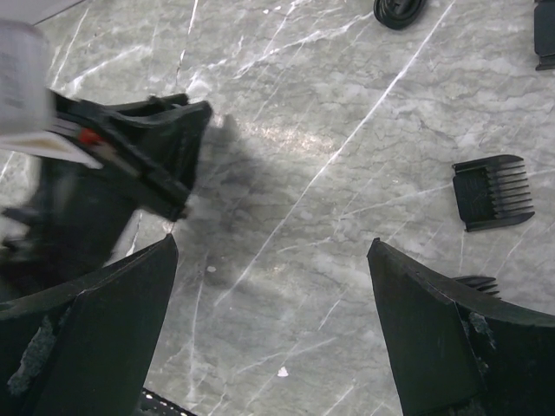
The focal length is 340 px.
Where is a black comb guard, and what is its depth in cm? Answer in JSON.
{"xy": [492, 194], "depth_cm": 23.3}
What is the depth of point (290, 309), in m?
0.28
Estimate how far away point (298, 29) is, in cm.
28.0
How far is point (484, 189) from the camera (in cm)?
23.4
